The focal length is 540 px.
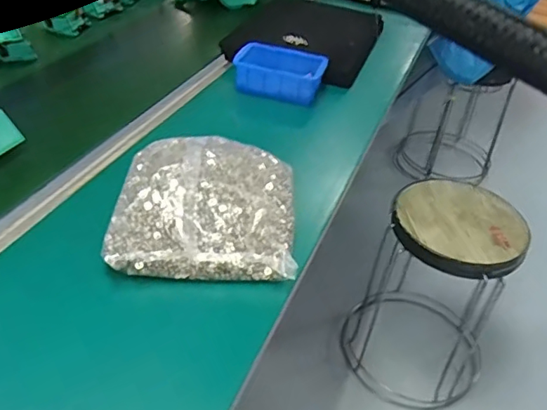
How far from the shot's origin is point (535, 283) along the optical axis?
2.050 m

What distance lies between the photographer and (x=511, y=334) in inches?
57.47

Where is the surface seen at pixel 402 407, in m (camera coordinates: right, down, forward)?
(0.314, 0.493, 1.298)

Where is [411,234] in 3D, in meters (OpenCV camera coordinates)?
(0.280, 0.060, 1.080)

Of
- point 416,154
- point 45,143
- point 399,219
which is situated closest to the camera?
point 45,143

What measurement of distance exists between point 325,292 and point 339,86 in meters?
0.667

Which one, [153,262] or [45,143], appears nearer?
[153,262]

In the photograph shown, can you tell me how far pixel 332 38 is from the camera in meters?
1.055

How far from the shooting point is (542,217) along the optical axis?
6.756ft

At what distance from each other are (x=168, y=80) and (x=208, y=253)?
677 millimetres

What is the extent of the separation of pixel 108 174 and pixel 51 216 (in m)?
0.091

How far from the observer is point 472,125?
2.026 meters

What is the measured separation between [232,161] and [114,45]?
22.54 inches

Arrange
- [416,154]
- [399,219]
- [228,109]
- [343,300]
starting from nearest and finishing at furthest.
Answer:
1. [228,109]
2. [399,219]
3. [343,300]
4. [416,154]

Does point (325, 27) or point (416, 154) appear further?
point (416, 154)

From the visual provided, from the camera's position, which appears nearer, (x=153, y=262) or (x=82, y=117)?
(x=153, y=262)

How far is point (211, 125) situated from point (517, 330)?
1081 millimetres

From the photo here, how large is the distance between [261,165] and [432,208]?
602 mm

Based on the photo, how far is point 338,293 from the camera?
58.19 inches

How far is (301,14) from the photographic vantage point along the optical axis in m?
1.116

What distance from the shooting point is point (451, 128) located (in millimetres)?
2087

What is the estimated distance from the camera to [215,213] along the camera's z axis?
1.935ft

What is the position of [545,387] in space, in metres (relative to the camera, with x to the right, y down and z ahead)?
(0.714, 0.480, 1.390)
